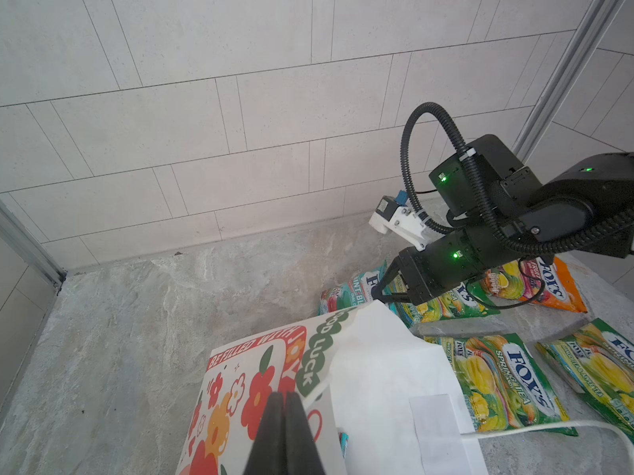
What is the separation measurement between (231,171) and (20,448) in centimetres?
54.9

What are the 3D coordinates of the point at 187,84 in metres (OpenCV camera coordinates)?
(-0.227, -0.247, 0.447)

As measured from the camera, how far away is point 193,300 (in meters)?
0.512

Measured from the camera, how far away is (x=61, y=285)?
555mm

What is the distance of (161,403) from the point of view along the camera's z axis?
378 millimetres

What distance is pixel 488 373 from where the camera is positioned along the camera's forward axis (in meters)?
0.413

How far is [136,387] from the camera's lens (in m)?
0.389

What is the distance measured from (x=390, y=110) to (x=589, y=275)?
1.661 ft

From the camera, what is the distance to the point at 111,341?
43.9 centimetres

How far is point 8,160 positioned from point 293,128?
525 millimetres

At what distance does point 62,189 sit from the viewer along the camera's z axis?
46.8cm

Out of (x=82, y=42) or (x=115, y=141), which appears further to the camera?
(x=115, y=141)

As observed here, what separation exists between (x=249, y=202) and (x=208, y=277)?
0.633ft

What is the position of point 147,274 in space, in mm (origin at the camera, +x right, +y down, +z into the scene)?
(-387, 78, 553)

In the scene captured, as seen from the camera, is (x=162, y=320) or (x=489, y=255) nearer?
(x=489, y=255)

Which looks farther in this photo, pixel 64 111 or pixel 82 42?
pixel 64 111

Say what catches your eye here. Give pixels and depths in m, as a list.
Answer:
- orange-pink packet (549, 283): 0.559 m

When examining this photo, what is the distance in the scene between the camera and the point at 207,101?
18.56 inches
